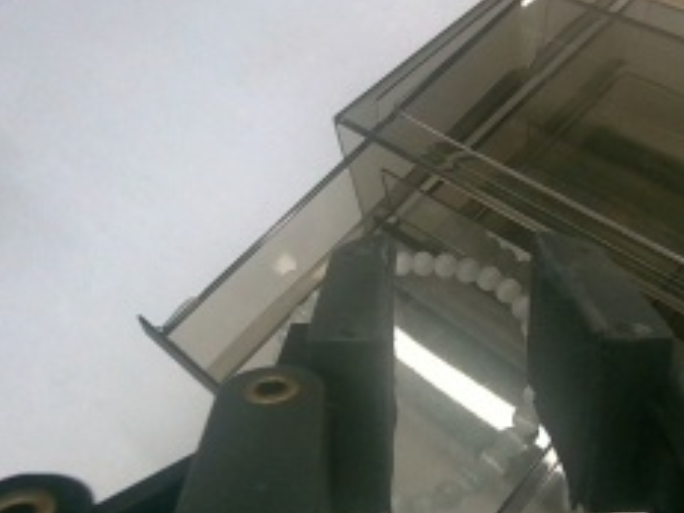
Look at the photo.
Prompt: Point to any drawer.
Response: (279, 286)

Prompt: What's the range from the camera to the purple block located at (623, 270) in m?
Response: not found

